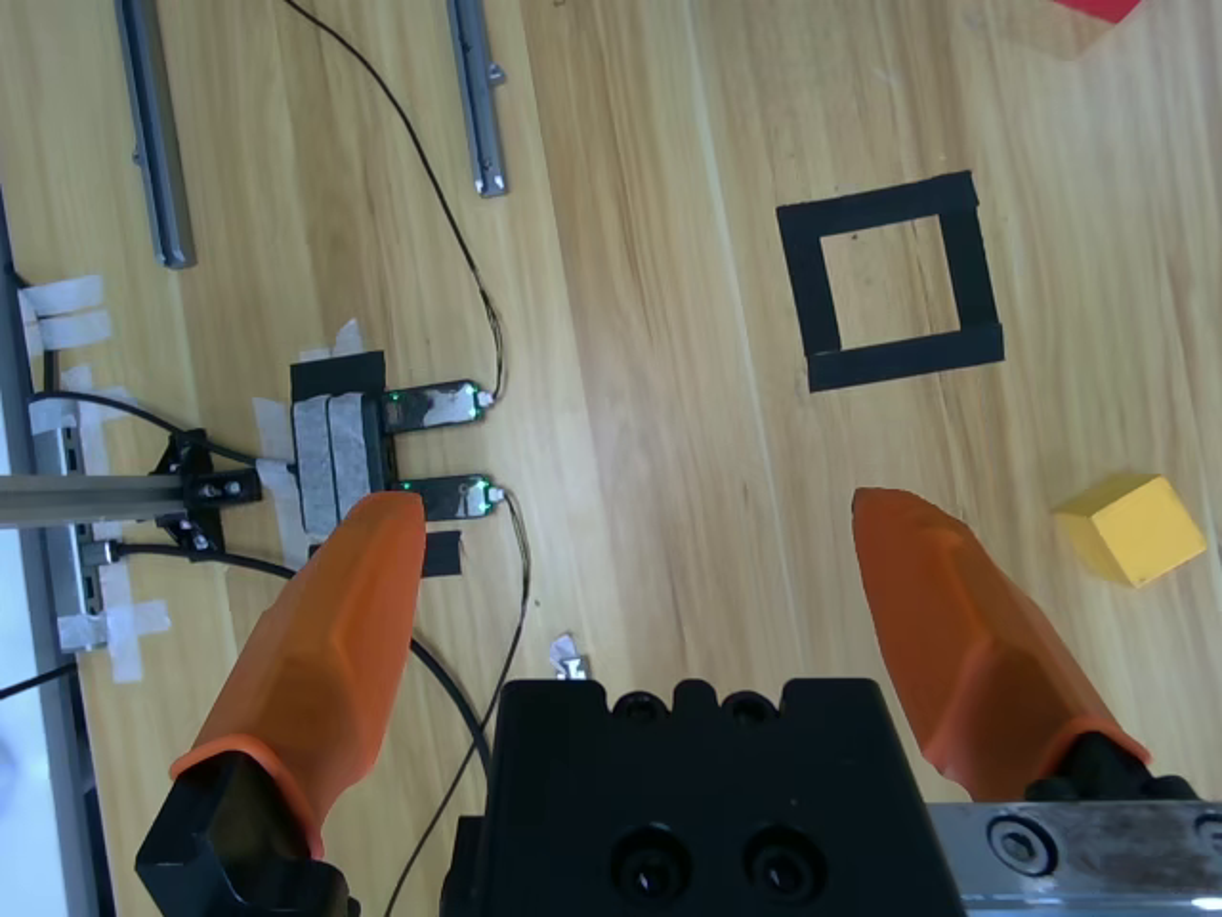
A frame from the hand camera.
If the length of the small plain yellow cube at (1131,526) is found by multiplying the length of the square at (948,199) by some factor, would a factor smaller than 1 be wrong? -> no
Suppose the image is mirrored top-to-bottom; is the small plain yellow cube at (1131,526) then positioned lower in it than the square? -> no
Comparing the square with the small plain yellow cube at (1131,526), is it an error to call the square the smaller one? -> yes
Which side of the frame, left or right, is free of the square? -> left
